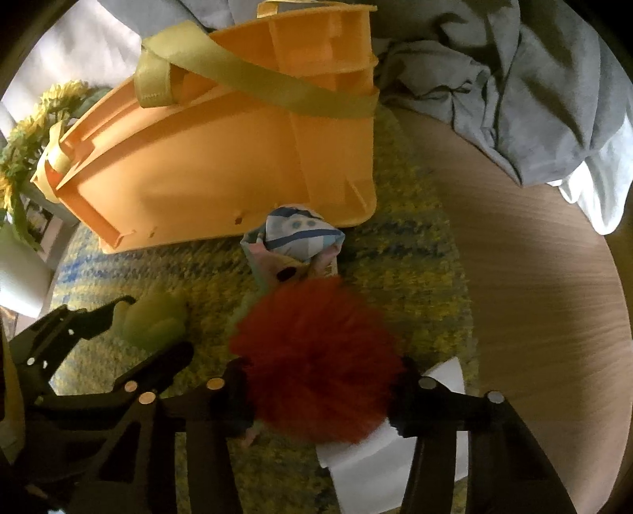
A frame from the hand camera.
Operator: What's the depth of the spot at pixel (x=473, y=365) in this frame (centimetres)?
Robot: 11.9 centimetres
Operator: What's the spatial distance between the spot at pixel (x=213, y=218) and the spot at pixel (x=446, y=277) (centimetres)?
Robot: 17.5 centimetres
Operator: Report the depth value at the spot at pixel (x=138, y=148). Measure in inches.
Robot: 4.0 inches
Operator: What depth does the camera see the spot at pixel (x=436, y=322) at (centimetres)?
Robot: 13.4 centimetres
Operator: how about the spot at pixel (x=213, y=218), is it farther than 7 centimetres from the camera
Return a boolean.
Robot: true
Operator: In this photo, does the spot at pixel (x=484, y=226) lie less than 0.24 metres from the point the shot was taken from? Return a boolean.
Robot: true
